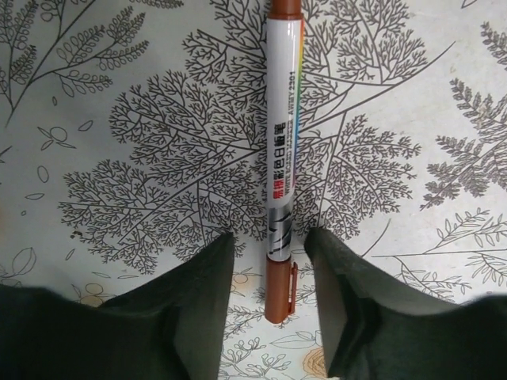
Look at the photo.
Prompt: Along the direction of approach, how far does the brown-capped marker at 281,158 lie ahead of the tips?
Response: Around 6 millimeters to go.

Prompt: Is the gripper pointing at the brown-capped marker at 281,158 tightly enough, meaning within 20 millimeters?
Response: no

